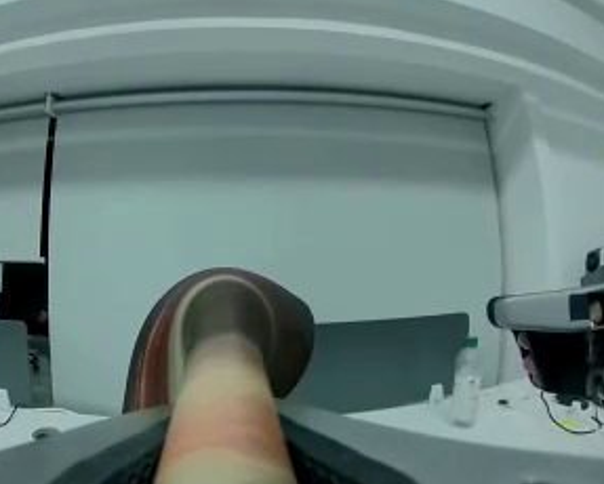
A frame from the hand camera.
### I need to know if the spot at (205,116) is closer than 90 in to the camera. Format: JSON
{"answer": true}

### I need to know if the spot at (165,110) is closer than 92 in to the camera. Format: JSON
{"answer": true}

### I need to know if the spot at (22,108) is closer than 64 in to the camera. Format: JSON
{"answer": true}

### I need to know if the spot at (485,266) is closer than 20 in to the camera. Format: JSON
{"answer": false}

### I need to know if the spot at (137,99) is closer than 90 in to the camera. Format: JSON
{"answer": true}

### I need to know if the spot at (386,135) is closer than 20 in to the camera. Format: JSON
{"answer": false}

